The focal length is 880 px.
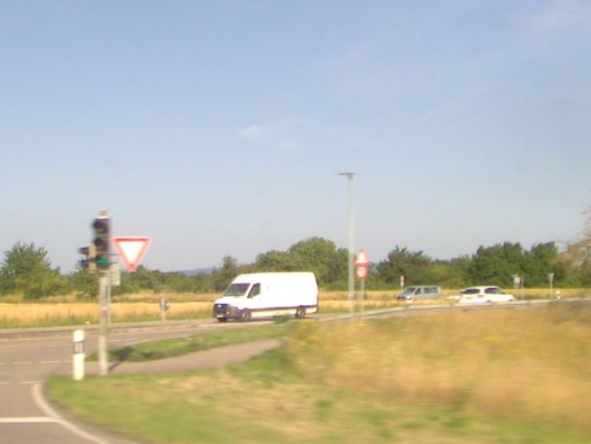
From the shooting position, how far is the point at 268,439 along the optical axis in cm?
1067

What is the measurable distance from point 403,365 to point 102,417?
645 cm

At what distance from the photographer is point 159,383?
17511 millimetres

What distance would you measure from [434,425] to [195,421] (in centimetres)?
351

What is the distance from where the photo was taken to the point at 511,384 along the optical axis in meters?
14.0

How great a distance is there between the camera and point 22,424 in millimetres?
11638

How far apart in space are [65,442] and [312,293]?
41154mm

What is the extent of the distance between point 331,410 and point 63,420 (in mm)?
4259

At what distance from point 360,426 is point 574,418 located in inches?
114

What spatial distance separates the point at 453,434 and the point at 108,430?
15.1ft

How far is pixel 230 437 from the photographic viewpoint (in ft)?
35.4

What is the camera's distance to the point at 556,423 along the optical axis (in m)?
12.5

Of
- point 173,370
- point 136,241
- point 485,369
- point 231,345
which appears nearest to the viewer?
point 485,369

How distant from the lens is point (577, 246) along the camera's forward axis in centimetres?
3532

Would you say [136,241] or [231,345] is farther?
[231,345]

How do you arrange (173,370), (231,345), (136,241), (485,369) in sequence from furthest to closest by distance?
(231,345) > (173,370) > (136,241) > (485,369)

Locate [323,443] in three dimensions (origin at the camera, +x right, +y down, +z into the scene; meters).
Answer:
(0.33, 2.63, 10.86)

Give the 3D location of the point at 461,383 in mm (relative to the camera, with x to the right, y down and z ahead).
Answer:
(2734, 2608, 14996)

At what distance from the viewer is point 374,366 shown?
57.7 ft

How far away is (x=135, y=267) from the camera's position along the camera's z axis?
1967 cm

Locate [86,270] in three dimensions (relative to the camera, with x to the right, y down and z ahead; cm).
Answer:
(-474, 103, 1956)

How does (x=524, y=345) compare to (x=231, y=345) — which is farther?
(x=231, y=345)

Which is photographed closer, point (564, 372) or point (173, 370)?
point (564, 372)
